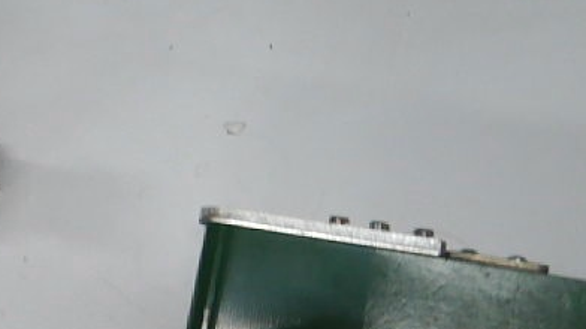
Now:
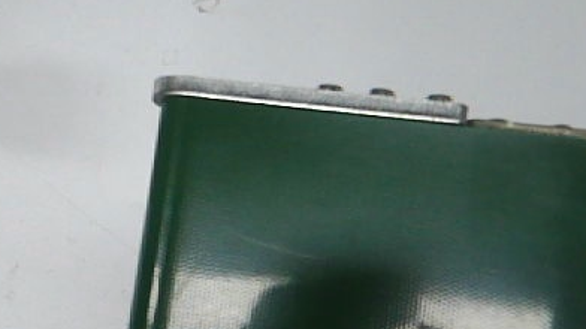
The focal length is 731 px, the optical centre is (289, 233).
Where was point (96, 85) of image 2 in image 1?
[138, 190]
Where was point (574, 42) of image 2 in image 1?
[531, 175]
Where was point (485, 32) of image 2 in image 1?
[460, 162]
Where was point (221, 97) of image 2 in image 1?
[257, 226]
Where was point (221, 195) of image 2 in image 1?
[251, 301]
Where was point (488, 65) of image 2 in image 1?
[461, 189]
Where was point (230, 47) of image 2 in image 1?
[251, 163]
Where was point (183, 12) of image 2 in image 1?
[213, 132]
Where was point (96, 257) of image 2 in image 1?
out of view
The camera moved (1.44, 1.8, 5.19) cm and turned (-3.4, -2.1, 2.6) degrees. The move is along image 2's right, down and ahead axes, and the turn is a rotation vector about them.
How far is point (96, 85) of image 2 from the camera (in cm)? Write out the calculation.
Match in image 1: (138, 190)
Lens distortion: small
Corrected for the turn = (138, 190) rotated by (3.4, 2.1, -2.6) degrees = (162, 153)
Parallax in y = 153 - 85 = 68 px
Pixels from centre = 153 - 233 = -80 px
Depth = (focal length · move down - pixels from centre · move ahead) / parallax = (731 · 1.8 - (-80) · 5.19) / 68 = (1315.8 - (-415.2)) / 68 = 1731 / 68 = 25.5 cm
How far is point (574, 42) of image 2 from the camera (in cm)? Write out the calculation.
Match in image 1: (531, 175)
Lens distortion: small
Corrected for the turn = (531, 175) rotated by (3.4, 2.1, -2.6) degrees = (559, 118)
Parallax in y = 118 - 42 = 76 px
Pixels from centre = 118 - 233 = -115 px
Depth = (focal length · move down - pixels from centre · move ahead) / parallax = (731 · 1.8 - (-115) · 5.19) / 76 = (1315.8 - (-596.85)) / 76 = 1912.65 / 76 = 25.2 cm
